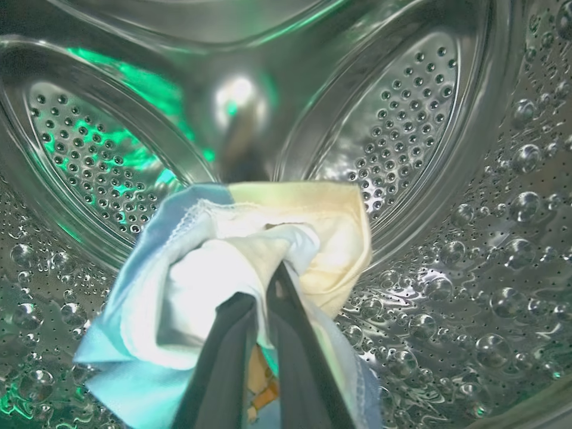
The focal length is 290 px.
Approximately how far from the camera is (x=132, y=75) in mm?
245

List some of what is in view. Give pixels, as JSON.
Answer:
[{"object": "garment", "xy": [195, 268]}, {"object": "drum", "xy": [100, 155]}]

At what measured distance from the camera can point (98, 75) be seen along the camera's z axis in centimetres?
24.1

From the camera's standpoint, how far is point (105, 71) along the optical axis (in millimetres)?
239

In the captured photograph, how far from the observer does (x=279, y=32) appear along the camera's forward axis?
0.24 metres

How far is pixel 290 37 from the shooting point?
0.24m
